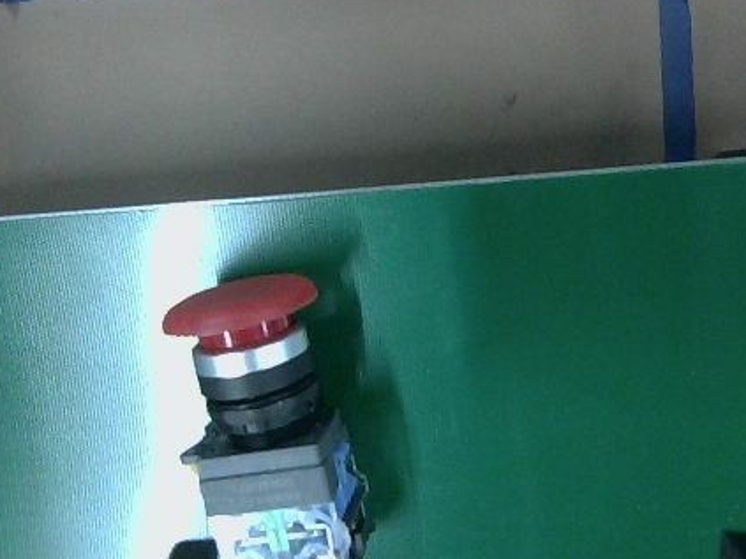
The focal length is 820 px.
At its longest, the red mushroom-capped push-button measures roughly 3.9 centimeters.
